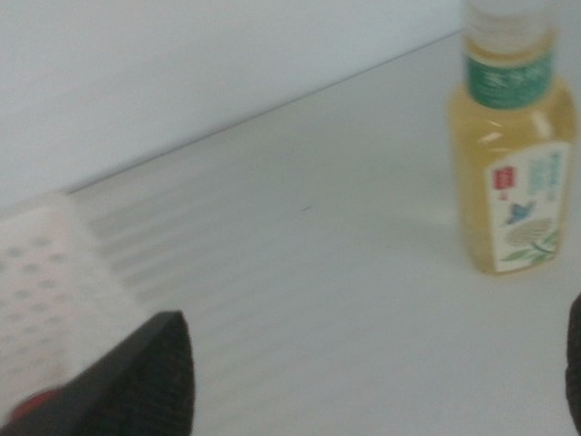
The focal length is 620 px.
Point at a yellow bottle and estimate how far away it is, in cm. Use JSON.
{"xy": [511, 135], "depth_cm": 29.5}
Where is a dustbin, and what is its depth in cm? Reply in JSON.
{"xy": [10, 291], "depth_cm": 37.2}
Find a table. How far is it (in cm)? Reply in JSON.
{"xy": [337, 284], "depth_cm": 43.2}
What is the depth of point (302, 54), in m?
0.52
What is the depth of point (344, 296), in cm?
42.5
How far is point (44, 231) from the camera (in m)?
0.34
